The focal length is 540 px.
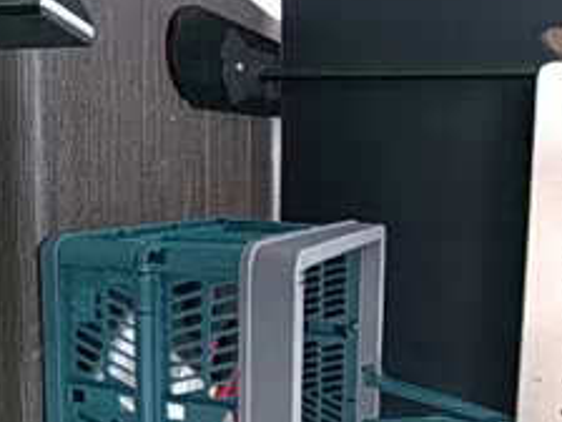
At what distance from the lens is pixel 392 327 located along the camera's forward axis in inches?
21.37

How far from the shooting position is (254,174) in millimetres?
588

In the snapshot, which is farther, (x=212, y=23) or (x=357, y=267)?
(x=212, y=23)

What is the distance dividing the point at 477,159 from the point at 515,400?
234 mm

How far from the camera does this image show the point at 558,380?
1.441ft

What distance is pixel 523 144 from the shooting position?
0.48 metres

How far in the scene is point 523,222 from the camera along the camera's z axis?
0.48 m

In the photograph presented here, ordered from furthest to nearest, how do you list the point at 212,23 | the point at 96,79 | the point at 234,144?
the point at 234,144 > the point at 212,23 > the point at 96,79

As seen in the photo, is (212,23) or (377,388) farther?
(212,23)

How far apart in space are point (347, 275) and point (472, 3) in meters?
0.29

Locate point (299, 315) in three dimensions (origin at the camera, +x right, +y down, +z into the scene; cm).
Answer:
(1.0, 5.0, 26.1)

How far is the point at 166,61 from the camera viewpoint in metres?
0.44

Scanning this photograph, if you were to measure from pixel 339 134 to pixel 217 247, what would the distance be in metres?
0.31

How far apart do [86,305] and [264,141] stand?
31.6 cm

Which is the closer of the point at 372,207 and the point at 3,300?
the point at 3,300

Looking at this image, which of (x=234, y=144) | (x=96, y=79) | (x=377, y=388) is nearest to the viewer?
(x=96, y=79)

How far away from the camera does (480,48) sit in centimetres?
51.4

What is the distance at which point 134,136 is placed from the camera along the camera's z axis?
40.4 centimetres

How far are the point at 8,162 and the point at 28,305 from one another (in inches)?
3.17

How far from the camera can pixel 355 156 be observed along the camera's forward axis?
55.5 cm

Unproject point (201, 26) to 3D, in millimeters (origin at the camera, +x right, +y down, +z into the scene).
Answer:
(-63, -153, 470)

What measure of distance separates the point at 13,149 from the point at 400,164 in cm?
34.0

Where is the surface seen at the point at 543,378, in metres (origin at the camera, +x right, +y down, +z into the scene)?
(0.230, 0.147, 0.444)
